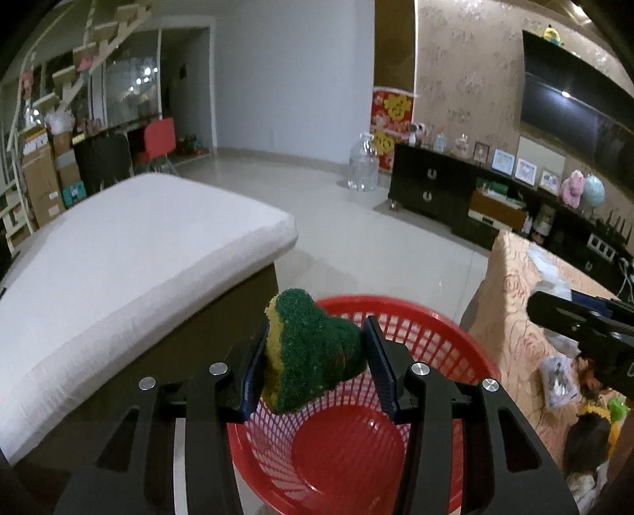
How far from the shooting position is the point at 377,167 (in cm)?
171.3

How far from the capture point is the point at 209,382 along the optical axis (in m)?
0.065

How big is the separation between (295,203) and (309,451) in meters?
1.462

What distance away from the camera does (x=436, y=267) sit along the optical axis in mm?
1029

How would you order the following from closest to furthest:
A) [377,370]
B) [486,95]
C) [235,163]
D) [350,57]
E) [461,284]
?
[377,370] < [461,284] < [486,95] < [350,57] < [235,163]

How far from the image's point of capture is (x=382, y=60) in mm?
1304

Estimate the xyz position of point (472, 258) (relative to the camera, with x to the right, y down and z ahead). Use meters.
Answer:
(0.802, -0.025, 1.088)

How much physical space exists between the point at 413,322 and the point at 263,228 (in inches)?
11.61

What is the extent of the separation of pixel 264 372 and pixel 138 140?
91.90 inches

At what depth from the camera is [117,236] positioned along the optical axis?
0.362 m

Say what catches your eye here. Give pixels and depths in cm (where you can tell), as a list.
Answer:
- red mesh basket [436,341]
- green-and-yellow scrub sponge [309,353]: 8.1 cm

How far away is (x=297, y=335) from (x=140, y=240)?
0.420 m

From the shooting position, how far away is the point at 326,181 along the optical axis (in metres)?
1.891

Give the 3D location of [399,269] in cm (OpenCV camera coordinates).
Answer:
(35.1, 2.7, 100.8)

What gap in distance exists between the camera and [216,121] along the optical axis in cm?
283.8

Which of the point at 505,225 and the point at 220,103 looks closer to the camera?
the point at 505,225

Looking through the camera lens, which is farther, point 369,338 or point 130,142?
point 130,142

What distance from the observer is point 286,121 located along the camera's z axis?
2185 mm
